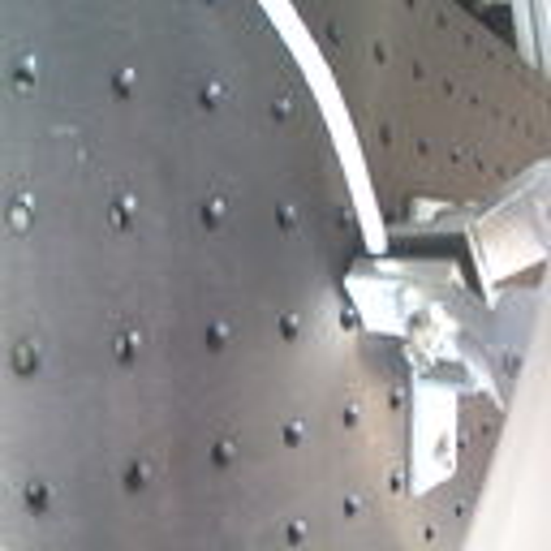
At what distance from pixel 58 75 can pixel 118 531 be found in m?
0.083

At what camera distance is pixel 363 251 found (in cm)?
14.5

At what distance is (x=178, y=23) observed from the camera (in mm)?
113

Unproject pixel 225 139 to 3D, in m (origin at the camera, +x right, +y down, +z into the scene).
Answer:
(-0.013, -0.028, 0.121)

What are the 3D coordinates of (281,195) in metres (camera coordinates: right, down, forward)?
(0.003, -0.017, 0.132)

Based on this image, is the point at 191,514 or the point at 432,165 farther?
the point at 432,165

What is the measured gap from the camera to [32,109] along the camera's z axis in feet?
0.299

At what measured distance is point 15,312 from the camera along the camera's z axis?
88 mm

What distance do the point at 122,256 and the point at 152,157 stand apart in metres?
0.020

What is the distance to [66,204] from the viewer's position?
0.096m

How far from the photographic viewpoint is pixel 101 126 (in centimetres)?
10.1

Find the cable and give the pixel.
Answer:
(325, 109)

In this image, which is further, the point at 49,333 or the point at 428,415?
the point at 428,415

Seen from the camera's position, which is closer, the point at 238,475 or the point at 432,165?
the point at 238,475

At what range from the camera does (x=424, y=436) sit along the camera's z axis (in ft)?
0.546

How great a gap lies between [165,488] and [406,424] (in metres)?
0.097

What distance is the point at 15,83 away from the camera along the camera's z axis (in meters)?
0.089
